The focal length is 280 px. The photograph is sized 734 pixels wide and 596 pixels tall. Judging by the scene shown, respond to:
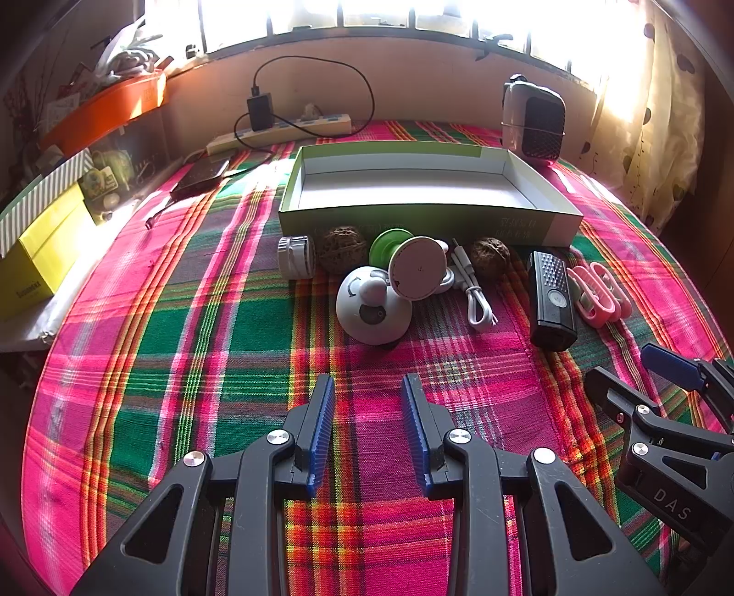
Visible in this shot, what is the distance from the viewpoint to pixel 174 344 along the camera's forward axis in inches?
5.70

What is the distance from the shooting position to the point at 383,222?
0.579ft

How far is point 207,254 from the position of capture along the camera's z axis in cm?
20.0

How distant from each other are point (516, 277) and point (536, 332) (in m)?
0.059

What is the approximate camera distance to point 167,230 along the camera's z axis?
0.768 feet

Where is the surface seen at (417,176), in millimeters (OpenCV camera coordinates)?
(53, -142, 272)

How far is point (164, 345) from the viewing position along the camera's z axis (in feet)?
0.473

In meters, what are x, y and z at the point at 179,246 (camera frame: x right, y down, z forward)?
(-0.170, -0.059, 0.211)

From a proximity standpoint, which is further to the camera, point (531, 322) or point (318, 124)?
point (318, 124)

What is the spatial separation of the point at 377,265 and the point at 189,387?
125 millimetres

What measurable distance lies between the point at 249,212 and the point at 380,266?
160 millimetres

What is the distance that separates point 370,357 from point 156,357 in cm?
13.2

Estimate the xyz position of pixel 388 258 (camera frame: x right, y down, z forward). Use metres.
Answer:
(0.012, -0.029, 0.154)

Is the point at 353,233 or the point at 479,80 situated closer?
the point at 353,233

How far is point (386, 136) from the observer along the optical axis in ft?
1.294

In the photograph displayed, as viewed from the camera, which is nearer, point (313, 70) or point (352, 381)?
point (352, 381)

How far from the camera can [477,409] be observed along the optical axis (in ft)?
0.391

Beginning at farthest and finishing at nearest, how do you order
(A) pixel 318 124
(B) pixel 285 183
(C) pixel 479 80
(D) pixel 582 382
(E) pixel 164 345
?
(C) pixel 479 80
(A) pixel 318 124
(B) pixel 285 183
(E) pixel 164 345
(D) pixel 582 382

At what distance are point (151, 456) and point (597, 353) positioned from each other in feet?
0.864

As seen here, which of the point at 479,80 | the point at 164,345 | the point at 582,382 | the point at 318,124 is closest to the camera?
the point at 582,382

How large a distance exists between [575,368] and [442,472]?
118mm

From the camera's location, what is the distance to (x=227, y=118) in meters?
0.429

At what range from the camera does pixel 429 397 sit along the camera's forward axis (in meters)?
0.124
